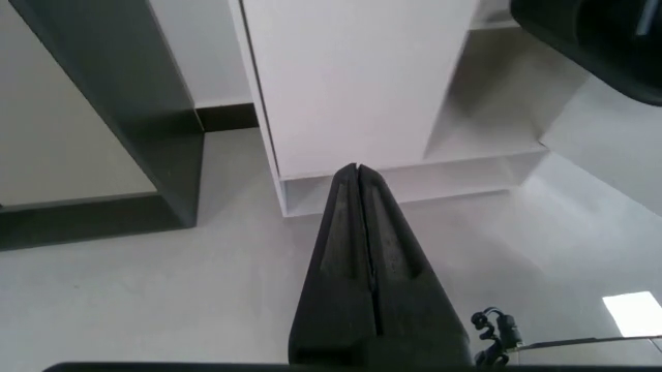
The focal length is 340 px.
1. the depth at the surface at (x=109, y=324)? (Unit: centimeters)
56.4 cm
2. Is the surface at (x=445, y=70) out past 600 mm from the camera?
no
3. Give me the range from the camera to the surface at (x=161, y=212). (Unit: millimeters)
597 mm
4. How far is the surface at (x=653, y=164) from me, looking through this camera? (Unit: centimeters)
46.8 cm
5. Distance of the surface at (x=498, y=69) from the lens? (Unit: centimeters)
66.3 cm
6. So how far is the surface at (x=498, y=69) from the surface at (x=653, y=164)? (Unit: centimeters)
30.5 cm
